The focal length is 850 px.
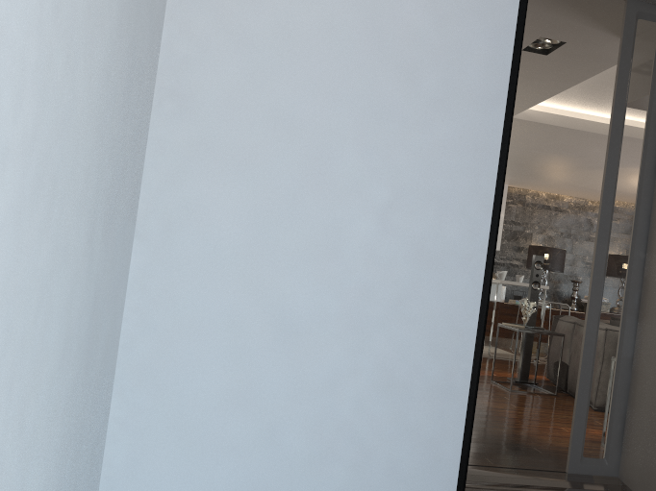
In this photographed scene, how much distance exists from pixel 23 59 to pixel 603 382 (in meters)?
3.91

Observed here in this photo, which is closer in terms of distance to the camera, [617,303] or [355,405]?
[355,405]

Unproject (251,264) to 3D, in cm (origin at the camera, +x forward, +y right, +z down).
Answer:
(187, -16, 4)

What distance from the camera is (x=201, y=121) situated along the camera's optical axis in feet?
6.11

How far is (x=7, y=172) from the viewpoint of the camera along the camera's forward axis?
0.84 m

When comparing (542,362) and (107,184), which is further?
(542,362)

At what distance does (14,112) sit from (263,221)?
3.45 feet

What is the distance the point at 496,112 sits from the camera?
193 centimetres

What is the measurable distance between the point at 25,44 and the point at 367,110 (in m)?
1.13

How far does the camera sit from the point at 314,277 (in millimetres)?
1883

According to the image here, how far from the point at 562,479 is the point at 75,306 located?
3.32 meters

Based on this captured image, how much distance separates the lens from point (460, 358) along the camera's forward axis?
6.28 feet

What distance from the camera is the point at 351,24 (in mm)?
1897

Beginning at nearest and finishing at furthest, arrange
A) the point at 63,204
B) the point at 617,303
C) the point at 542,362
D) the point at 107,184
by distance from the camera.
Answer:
the point at 63,204 < the point at 107,184 < the point at 617,303 < the point at 542,362

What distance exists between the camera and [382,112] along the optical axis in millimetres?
1902

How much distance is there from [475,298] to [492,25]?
632 mm

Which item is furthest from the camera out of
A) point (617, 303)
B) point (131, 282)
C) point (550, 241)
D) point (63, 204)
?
point (550, 241)

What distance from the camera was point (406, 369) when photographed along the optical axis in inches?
74.9

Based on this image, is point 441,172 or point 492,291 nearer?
point 441,172

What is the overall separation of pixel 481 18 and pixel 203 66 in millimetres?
631

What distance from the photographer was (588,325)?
13.9 feet

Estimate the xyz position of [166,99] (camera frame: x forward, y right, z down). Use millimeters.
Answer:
(1857, -333, -307)

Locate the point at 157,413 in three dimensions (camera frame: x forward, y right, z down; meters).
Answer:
(1.85, -0.35, 0.35)
